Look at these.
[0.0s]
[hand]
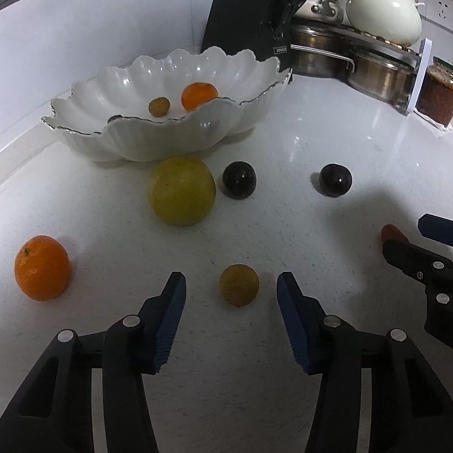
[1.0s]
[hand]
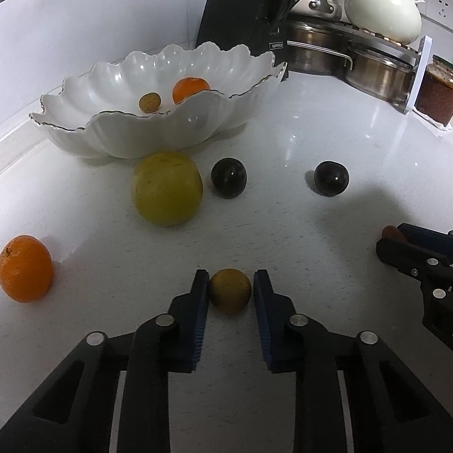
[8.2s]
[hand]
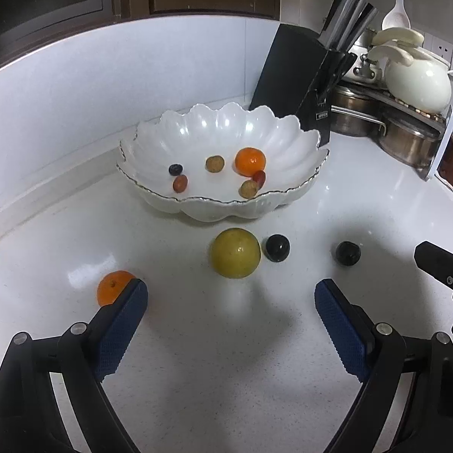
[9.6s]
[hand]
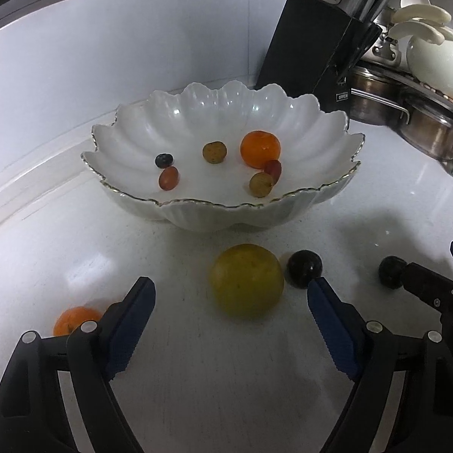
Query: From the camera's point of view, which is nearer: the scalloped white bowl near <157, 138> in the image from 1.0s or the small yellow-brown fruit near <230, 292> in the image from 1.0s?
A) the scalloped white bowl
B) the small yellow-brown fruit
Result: B
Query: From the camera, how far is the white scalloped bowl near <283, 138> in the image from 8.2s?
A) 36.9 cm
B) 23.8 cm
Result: A
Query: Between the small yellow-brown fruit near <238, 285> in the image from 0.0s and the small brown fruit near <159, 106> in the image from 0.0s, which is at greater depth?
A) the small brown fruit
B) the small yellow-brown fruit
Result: A
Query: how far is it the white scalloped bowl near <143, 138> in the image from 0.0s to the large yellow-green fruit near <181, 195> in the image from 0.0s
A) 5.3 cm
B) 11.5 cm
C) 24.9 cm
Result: A
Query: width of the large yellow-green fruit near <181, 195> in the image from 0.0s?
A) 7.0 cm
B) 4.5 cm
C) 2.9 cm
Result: B
